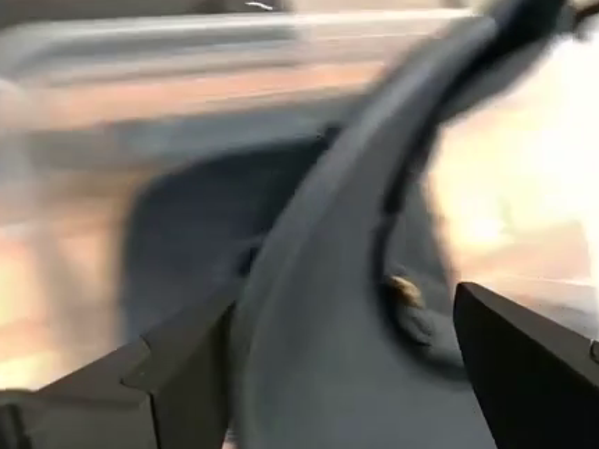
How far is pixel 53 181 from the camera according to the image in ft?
0.820

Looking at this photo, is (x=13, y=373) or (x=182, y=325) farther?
(x=13, y=373)

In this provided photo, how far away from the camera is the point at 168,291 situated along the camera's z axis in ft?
0.857

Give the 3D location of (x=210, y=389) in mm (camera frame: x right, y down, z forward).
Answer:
(-15, 29, 78)

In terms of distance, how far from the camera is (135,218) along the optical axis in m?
0.258

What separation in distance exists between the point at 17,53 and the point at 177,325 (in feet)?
0.733

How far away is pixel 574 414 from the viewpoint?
6.4 centimetres

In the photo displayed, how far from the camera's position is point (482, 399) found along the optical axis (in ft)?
0.300

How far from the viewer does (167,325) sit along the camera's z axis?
8.0 centimetres

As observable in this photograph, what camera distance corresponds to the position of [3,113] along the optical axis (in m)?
0.233

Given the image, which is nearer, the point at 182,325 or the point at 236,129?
the point at 182,325

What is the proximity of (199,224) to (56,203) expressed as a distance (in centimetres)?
7.7

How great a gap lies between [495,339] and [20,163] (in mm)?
248

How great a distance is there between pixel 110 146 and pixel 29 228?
0.061 meters

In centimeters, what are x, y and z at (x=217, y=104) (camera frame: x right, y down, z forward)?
(-4.7, -6.8, 26.0)

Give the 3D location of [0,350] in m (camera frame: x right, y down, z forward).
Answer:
(-0.154, 0.066, 0.238)

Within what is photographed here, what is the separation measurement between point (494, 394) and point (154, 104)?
225mm

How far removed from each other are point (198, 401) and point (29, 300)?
0.215 meters

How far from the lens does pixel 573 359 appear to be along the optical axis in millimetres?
67

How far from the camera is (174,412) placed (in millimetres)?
63
